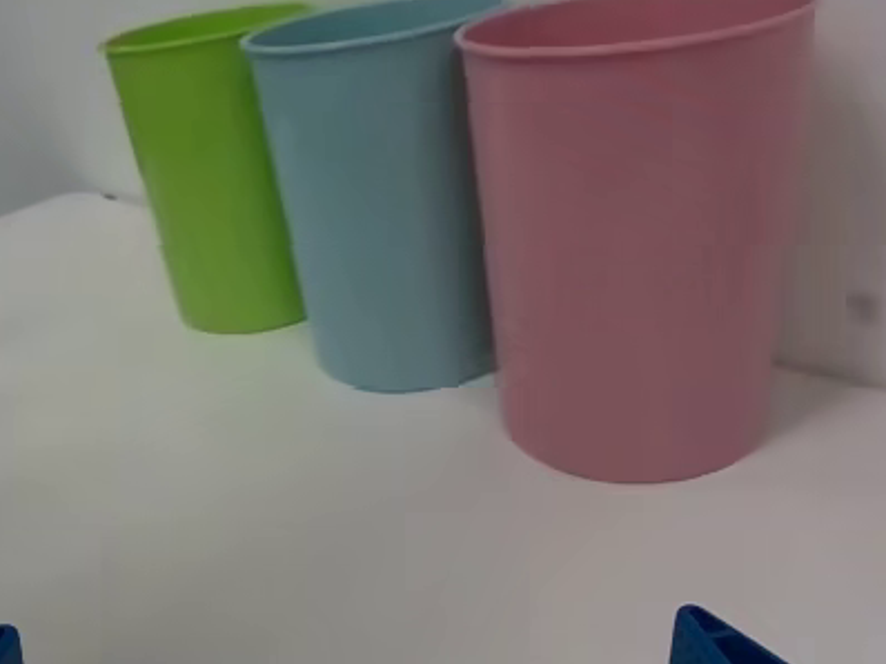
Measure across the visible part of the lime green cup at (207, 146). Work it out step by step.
Real span ≈ 25.9 cm
Edges: (207, 14), (207, 330)
Apparent span = 330 - 14 = 316 px
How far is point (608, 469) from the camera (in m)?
0.464
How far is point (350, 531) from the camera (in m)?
0.464
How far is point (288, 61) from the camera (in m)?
0.485
